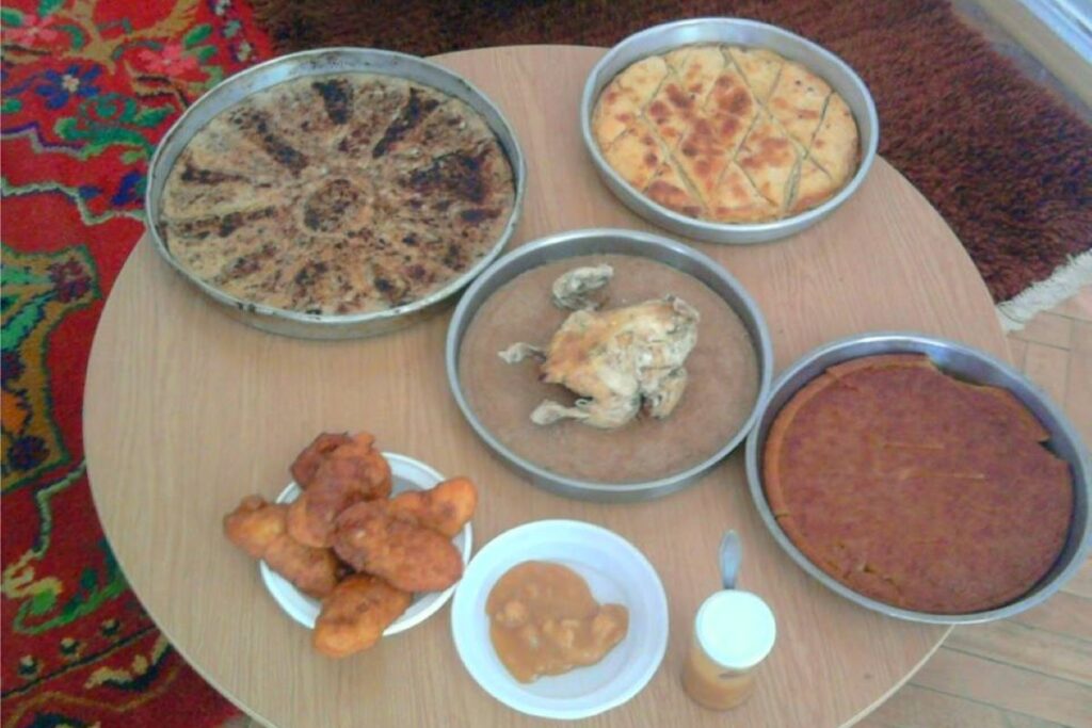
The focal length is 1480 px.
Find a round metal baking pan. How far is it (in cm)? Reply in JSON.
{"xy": [321, 67], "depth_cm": 179.5}
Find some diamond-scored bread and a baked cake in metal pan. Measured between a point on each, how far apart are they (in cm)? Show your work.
Diamond-scored bread: at (727, 132), depth ≈ 178.1 cm
Baked cake in metal pan: at (917, 486), depth ≈ 151.4 cm
Offset in the image plane ≈ 43.5 cm
Depth offset = 178.1 - 151.4 = 26.7 cm
Distance = sqrt(offset in the image plane^2 + depth offset^2) = sqrt(43.5^2 + 26.7^2) = 51.0 cm
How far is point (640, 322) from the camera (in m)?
1.53
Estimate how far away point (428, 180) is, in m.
1.72
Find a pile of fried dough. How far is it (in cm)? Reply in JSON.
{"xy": [355, 539], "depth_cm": 138.3}
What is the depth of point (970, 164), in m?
2.35
